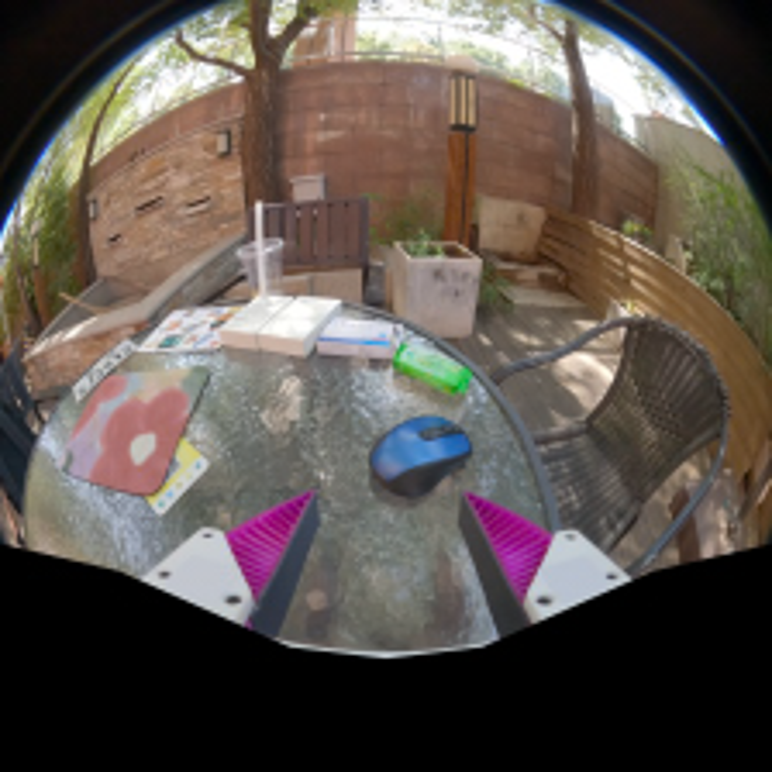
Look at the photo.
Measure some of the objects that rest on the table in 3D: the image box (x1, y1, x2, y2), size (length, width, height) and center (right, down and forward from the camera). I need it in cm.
blue computer mouse: [369, 417, 472, 496], [8.0, 5.3, 3.2], [2.9, 6.0, 24.9] cm

